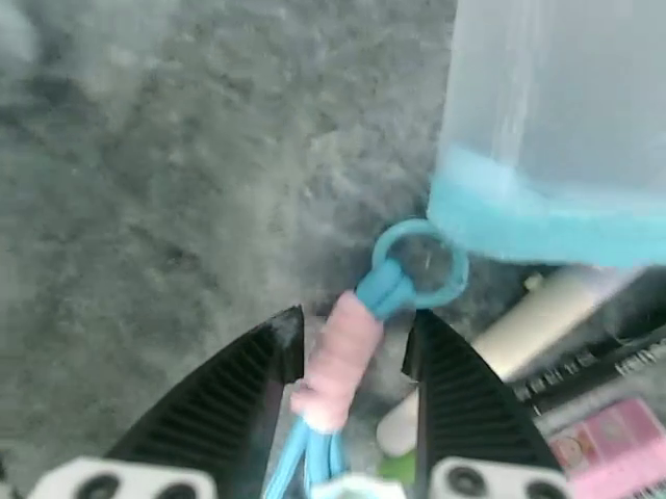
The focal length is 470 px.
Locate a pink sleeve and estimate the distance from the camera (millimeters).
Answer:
(338, 359), 121 millimeters

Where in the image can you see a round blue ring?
(418, 265)

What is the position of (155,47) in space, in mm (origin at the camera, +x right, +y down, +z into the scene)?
(-41, -44, 102)

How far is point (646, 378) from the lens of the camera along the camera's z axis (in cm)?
13.5

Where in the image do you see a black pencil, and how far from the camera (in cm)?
(593, 368), 12.7 cm

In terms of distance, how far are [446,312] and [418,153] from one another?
44 millimetres

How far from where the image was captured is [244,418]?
90 millimetres

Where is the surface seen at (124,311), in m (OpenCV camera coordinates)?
(-0.061, 0.017, 0.130)

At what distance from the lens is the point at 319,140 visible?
108mm

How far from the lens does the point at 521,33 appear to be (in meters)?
0.098

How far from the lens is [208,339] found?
0.132m

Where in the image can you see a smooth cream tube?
[489,355]

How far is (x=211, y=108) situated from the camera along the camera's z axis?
0.350ft

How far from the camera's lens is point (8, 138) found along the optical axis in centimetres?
11.1

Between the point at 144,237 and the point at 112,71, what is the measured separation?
0.131 ft

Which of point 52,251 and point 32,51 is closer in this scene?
point 32,51

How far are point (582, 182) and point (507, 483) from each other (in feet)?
0.236

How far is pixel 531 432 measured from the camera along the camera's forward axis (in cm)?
8.7

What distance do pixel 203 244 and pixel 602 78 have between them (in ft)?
0.329

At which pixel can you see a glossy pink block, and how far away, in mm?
[614,442], 129 mm

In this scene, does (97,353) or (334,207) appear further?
(97,353)
